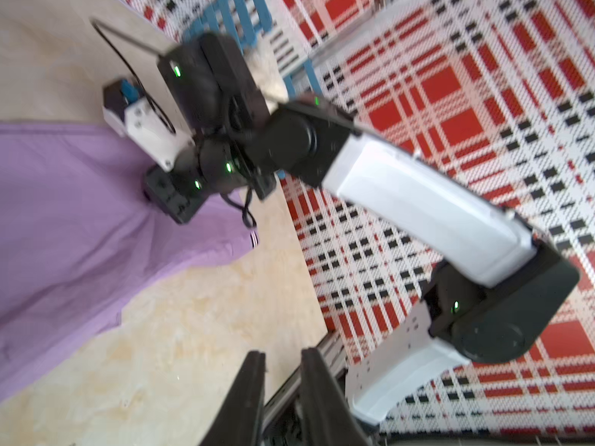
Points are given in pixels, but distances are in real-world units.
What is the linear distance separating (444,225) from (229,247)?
1.073 feet

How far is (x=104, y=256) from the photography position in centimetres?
27.2

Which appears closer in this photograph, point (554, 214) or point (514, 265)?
point (514, 265)

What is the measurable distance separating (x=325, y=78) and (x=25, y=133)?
0.722m

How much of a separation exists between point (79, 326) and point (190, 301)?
5.36 inches

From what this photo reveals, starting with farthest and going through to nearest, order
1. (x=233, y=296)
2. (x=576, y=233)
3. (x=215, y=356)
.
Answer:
(x=576, y=233), (x=233, y=296), (x=215, y=356)

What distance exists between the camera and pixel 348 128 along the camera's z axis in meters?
0.200

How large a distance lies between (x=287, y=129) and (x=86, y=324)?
0.260 meters

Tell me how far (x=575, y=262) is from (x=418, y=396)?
438 mm

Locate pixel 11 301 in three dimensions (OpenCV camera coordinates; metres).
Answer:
(-0.240, 0.062, 0.199)

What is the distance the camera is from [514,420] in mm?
599

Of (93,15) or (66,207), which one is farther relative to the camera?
(93,15)

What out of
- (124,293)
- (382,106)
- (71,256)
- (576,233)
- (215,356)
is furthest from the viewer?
(382,106)

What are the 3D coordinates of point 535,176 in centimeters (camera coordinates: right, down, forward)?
(50.4, -9.4, 57.9)

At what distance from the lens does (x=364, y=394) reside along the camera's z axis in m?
0.367

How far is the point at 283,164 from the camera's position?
0.695ft

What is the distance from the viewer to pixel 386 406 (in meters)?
0.374

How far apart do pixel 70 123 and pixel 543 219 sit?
0.845 meters

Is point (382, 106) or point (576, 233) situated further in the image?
point (382, 106)

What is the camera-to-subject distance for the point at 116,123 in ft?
0.833

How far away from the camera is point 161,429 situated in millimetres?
273

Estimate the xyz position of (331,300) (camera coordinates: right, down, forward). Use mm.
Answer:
(100, 217, 777)

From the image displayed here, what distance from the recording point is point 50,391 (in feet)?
0.676
